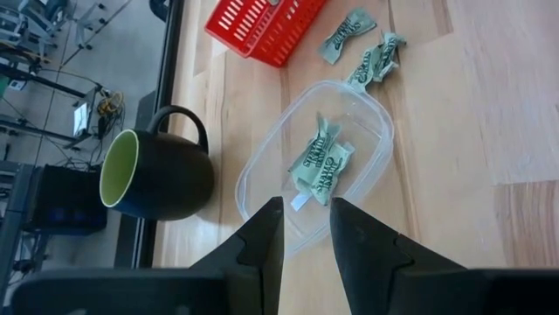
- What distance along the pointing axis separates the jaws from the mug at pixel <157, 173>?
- 168 millimeters
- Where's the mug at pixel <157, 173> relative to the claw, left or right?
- Left
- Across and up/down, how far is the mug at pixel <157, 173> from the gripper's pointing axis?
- 137 millimeters to the left, then 55 millimeters down
